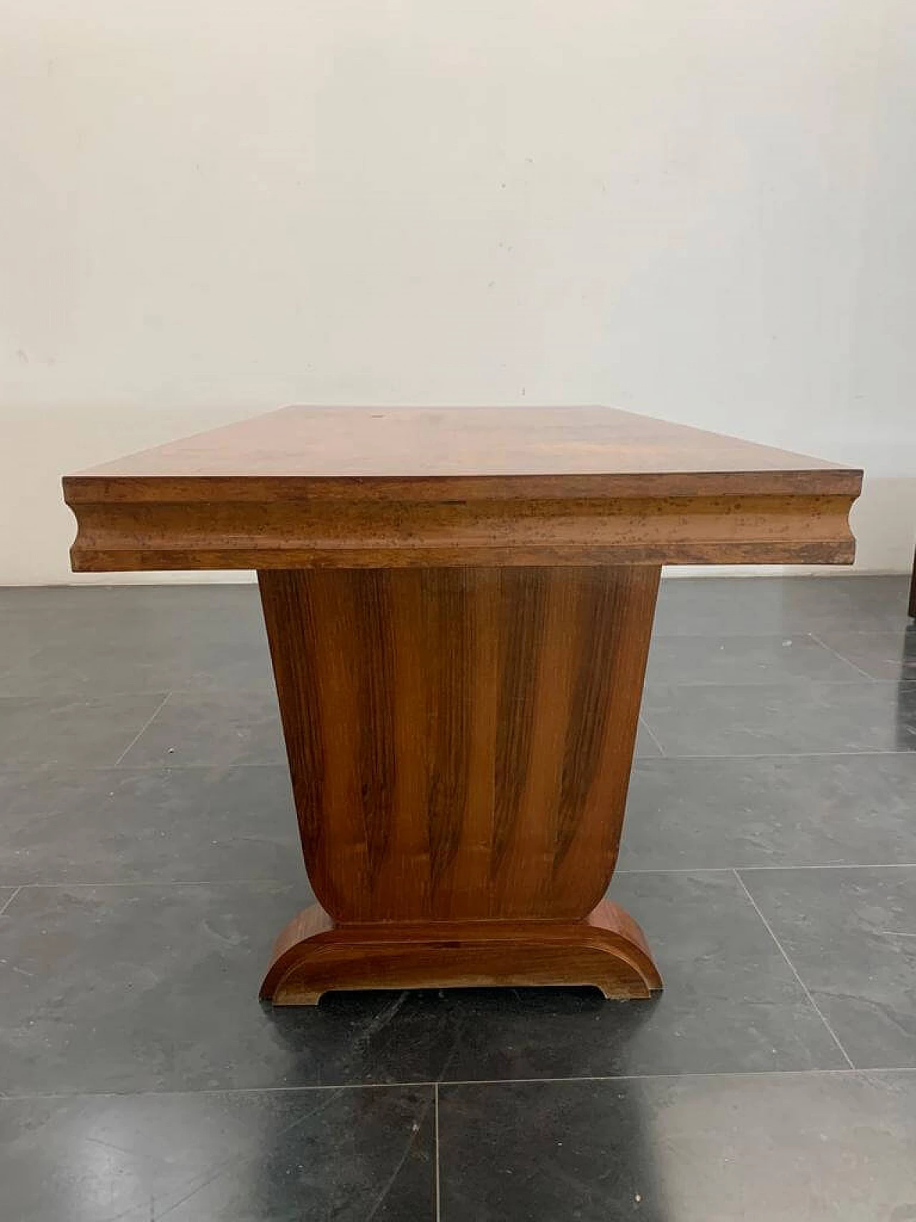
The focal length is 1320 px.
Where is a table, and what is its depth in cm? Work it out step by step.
Location: (461, 658)
Opposite edges: (454, 981), (466, 413)
Size in the image = √((466 - 454)² + (981 - 413)²) = 568 px
Physical size ≈ 63.6 cm
Depth = focal length × physical size / size in the image = 1320 × 63.6 / 568 = 147.8 cm
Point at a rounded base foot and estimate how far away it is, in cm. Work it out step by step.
Location: (458, 955)
Opposite edges: (271, 962), (649, 955)
Size in the image = √((649 - 271)² + (962 - 955)²) = 378 px
Physical size ≈ 46.1 cm
Depth = focal length × physical size / size in the image = 1320 × 46.1 / 378 = 161.0 cm
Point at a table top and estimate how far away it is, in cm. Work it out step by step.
Location: (461, 492)
Opposite edges: (64, 492), (857, 492)
Size in the image = 857 - 64 = 793 px
Physical size ≈ 75.8 cm
Depth = focal length × physical size / size in the image = 1320 × 75.8 / 793 = 126.2 cm
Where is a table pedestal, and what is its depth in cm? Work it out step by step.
Location: (459, 774)
Opposite edges: (456, 983), (463, 568)
Size in the image = √((463 - 456)² + (983 - 568)²) = 415 px
Physical size ≈ 48.0 cm
Depth = focal length × physical size / size in the image = 1320 × 48.0 / 415 = 152.7 cm
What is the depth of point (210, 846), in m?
1.963
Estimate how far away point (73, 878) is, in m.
1.876
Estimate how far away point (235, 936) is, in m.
1.736
